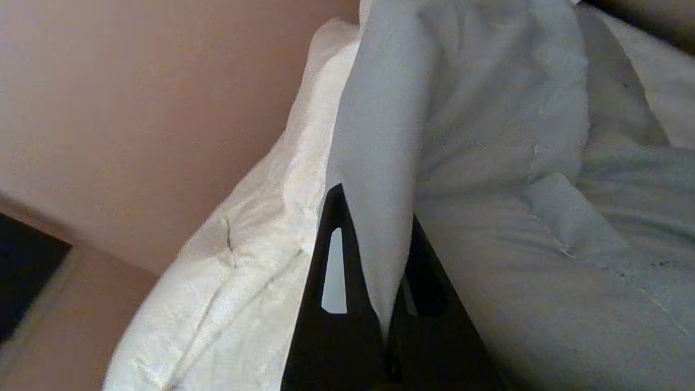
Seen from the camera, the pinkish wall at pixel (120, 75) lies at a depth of 6.6 feet.
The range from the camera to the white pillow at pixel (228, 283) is 3.9 feet.
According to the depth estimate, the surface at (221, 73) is 6.8 feet from the camera.
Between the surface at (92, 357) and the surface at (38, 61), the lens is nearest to the surface at (38, 61).
